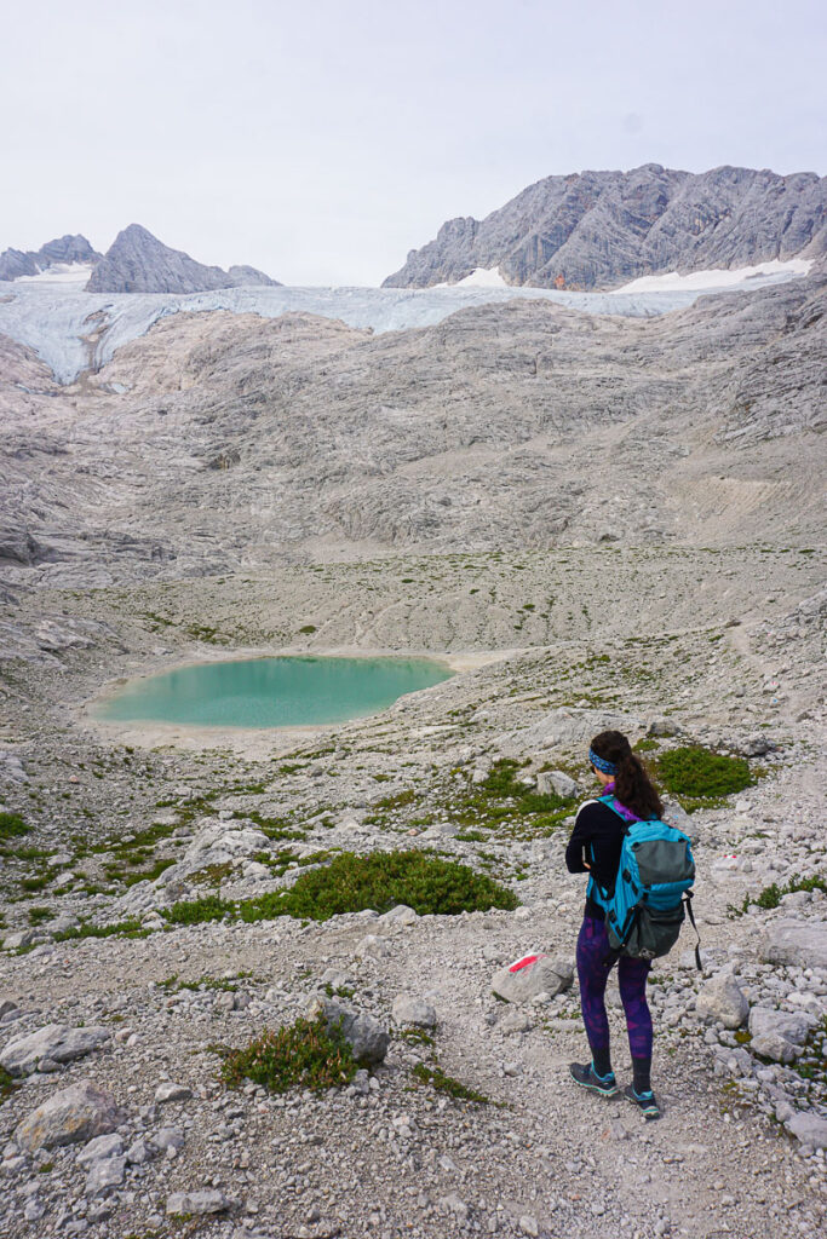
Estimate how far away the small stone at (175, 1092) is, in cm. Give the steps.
Endpoints: (154, 1096), (191, 1090)
Actual size ~ 38.3 cm
Size in the image = sqrt((191 - 154)**2 + (1096 - 1090)**2) = 37 px
Focal length ~ 640 px
Distance = focal length * actual size / size in the image = 640 * 38.3 / 37 = 662.5 cm
